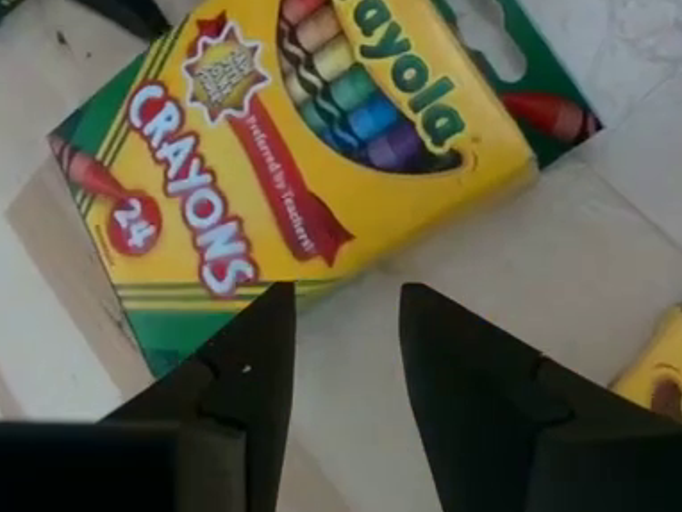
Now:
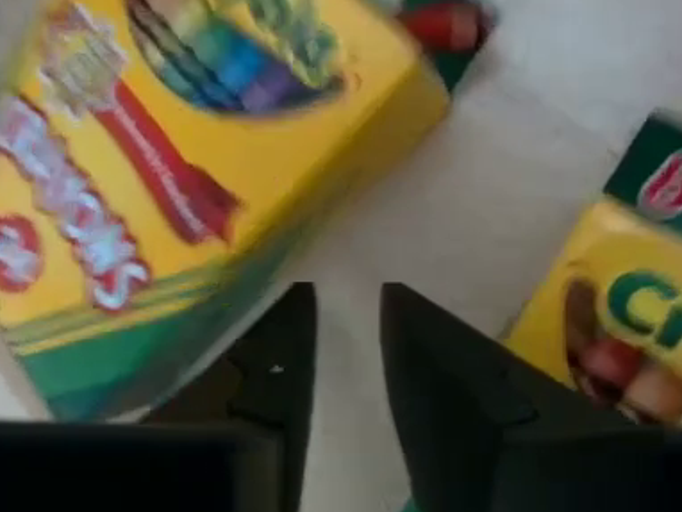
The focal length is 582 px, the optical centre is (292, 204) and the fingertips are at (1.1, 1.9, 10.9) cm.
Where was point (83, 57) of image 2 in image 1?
[226, 67]
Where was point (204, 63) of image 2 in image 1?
[339, 105]
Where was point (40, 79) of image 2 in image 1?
[182, 74]
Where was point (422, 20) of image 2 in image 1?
[530, 106]
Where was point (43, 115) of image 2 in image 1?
[180, 107]
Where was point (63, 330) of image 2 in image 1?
[170, 299]
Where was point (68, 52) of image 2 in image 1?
[213, 58]
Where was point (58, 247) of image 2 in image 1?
[176, 228]
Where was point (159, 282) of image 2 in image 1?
[264, 283]
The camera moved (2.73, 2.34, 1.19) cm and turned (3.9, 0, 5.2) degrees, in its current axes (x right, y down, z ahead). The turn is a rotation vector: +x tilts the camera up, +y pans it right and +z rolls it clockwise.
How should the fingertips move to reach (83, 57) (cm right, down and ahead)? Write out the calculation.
Same point in image 1: (226, 67)
Lens distortion: small
Without the rotation = (226, 67) rotated by (-3.9, 0, -5.2) degrees = (217, 115)
Parallax in x = 217 - 83 = 134 px
Pixels from centre = 217 - 292 = -75 px
Depth = (focal length · move right - pixels from centre · move ahead) / parallax = (582 · 2.73 - (-75) · 1.19) / 134 = (1588.86 - (-89.25)) / 134 = 1678.11 / 134 = 12.5 cm
Right of the camera = (x - centre x) · depth / focal length = (83 - 292) · 12.5 / 582 = -4.5 cm
Down from the camera = (y - centre y) · depth / focal length = (57 - 204) · 12.5 / 582 = -3.2 cm
From the fingertips = (right, down, depth) - fingertips = (-4.5, -3.2, 12.5) - (1.1, 1.9, 10.9) = (-5.6, -5.1, 1.6) cm
Is that point where the fingertips would close? no
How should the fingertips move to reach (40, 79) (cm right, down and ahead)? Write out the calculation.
Same point in image 1: (182, 74)
Lens distortion: small
Without the rotation = (182, 74) rotated by (-3.9, 0, -5.2) degrees = (174, 125)
Parallax in x = 174 - 40 = 134 px
Pixels from centre = 174 - 292 = -118 px
Depth = (focal length · move right - pixels from centre · move ahead) / parallax = (582 · 2.73 - (-118) · 1.19) / 134 = (1588.86 - (-140.42)) / 134 = 1729.28 / 134 = 12.9 cm
Right of the camera = (x - centre x) · depth / focal length = (40 - 292) · 12.9 / 582 = -5.6 cm
Down from the camera = (y - centre y) · depth / focal length = (79 - 204) · 12.9 / 582 = -2.8 cm
From the fingertips = (right, down, depth) - fingertips = (-5.6, -2.8, 12.9) - (1.1, 1.9, 10.9) = (-6.7, -4.7, 2.0) cm
Is that point where the fingertips would close? no
